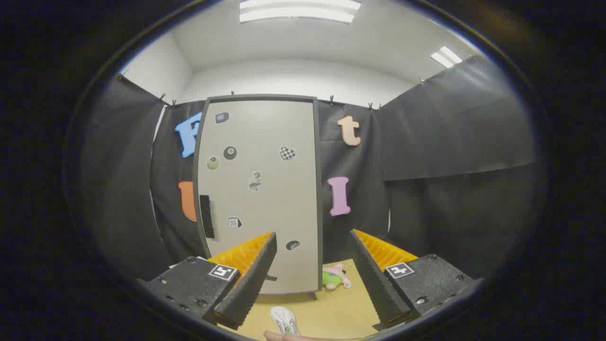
Query: How far is the tall grey shoe cabinet at [264, 189] located from the dark handle at [207, 215]?
Result: 205 millimetres
Query: Distance of the dark handle at [207, 215] from the lens?
Result: 379 millimetres
Query: what's the real distance point [212, 220] to point [401, 231]
Result: 1095 millimetres
Query: How far off is point [174, 183] from point [219, 79]?
Result: 1293 millimetres
